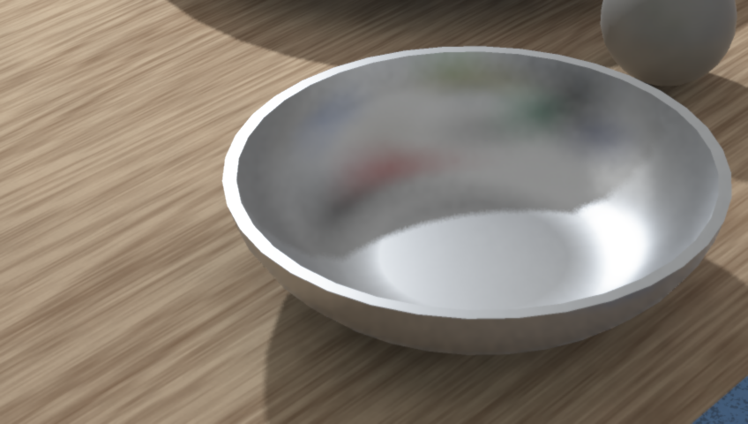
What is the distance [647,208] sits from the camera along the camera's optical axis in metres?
0.41

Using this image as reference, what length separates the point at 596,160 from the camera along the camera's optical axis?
42.3 cm

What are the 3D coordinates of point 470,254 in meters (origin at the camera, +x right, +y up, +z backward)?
(0.024, -0.010, -0.402)

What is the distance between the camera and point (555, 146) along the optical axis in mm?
430

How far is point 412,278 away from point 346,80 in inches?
2.47

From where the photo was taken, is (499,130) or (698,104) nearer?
(499,130)

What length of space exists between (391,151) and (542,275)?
0.197 feet

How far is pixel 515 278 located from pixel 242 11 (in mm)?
169

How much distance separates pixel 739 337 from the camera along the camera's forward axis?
380 mm

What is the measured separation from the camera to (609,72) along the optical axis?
1.392 feet

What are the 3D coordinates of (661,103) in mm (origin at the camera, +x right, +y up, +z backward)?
(72, 27, -412)

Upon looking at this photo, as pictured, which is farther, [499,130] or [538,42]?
[538,42]

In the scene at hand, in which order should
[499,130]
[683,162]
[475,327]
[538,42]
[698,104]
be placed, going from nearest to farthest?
[475,327] < [683,162] < [499,130] < [698,104] < [538,42]

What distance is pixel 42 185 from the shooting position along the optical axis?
0.44 m

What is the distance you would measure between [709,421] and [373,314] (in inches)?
3.06

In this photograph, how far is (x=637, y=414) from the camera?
35.8 cm

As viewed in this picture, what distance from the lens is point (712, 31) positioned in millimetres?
456

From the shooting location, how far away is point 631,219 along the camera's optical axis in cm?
40.7

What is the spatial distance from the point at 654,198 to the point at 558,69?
4.7cm

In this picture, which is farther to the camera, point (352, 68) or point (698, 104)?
point (698, 104)

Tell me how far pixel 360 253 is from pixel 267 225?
0.03 m

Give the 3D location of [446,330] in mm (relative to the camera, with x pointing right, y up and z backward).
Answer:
(15, -25, -343)

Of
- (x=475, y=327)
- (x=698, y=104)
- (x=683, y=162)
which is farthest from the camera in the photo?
(x=698, y=104)
